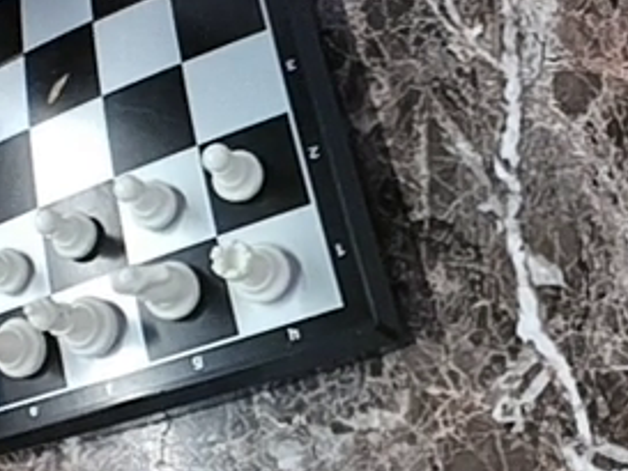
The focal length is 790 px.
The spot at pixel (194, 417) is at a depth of 25 cm.
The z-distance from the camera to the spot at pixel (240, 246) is 21 cm.
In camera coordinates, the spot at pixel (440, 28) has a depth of 25 cm.
